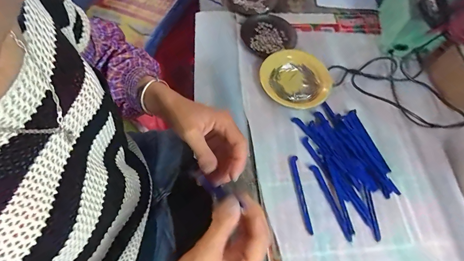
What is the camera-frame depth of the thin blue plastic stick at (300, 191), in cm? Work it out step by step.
Opposite edges: (293, 155), (309, 234)
Actual size across the view ≈ 12.9 cm
Size in the image = √((309 - 293)² + (234 - 155)²) = 81 px
Focal length ≈ 270 px
Distance from the camera = focal length × actual size / size in the image = 270 × 12.9 / 81 = 43.0 cm
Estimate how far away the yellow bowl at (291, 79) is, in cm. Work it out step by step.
Opposite edges: (259, 79), (332, 79)
Actual size across the view ≈ 14.0 cm
Size in the image = 332 - 259 = 73 px
Distance from the camera = focal length × actual size / size in the image = 270 × 14.0 / 73 = 51.8 cm
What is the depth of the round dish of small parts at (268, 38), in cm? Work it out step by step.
Opposite edges: (240, 36), (297, 36)
Actual size across the view ≈ 12.0 cm
Size in the image = 297 - 240 = 57 px
Distance from the camera = focal length × actual size / size in the image = 270 × 12.0 / 57 = 56.8 cm
